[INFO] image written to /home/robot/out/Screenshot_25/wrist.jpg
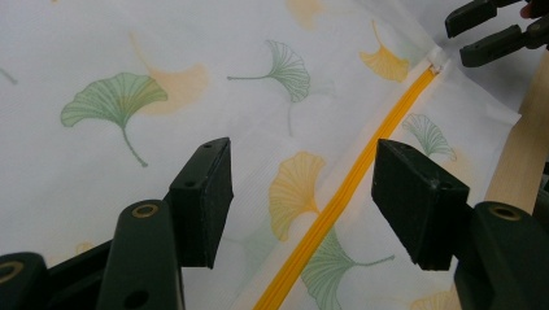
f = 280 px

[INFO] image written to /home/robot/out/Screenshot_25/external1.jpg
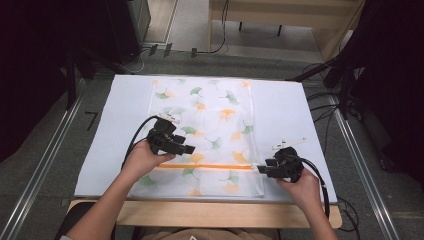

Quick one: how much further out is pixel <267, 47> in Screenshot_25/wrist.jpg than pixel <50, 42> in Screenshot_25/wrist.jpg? About 4.3 cm
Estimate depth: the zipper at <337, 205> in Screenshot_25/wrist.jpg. About 18.3 cm
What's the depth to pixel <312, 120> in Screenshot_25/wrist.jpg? About 19.9 cm
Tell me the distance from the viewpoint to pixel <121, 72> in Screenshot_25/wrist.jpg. About 17.1 cm
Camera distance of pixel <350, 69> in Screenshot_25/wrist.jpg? About 22.3 cm
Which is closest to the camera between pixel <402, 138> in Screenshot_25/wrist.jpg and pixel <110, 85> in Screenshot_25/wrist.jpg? Pixel <110, 85> in Screenshot_25/wrist.jpg
